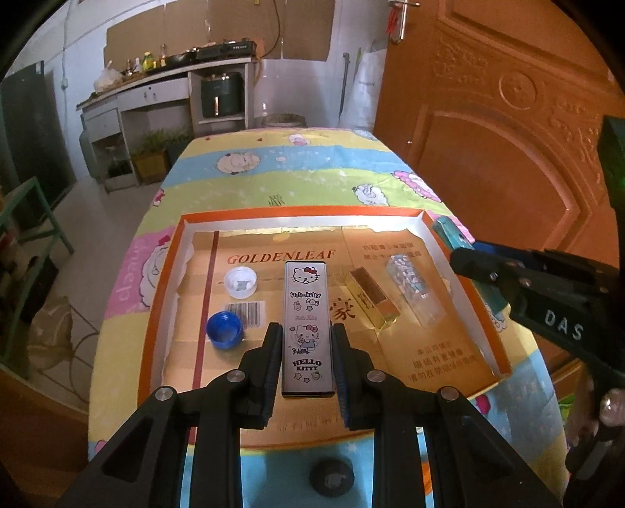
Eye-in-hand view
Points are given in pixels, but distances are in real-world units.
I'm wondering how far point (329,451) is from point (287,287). 12.3 centimetres
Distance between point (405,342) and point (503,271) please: 11.5 centimetres
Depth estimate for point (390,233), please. 29.2 centimetres
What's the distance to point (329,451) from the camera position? 13.5 centimetres
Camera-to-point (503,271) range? 10.3 centimetres
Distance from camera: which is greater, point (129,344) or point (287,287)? point (129,344)
